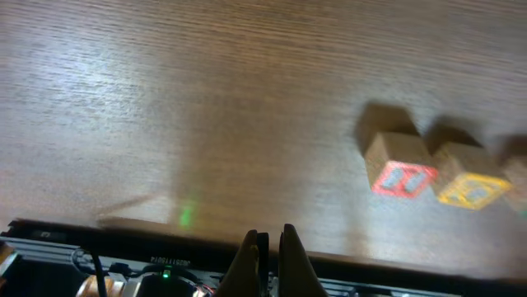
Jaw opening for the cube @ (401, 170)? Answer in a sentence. The breadth of the cube @ (401, 170) is about 4.4 cm.
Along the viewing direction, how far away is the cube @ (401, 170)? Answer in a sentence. The distance from the camera to the cube @ (401, 170) is 15.9 cm.
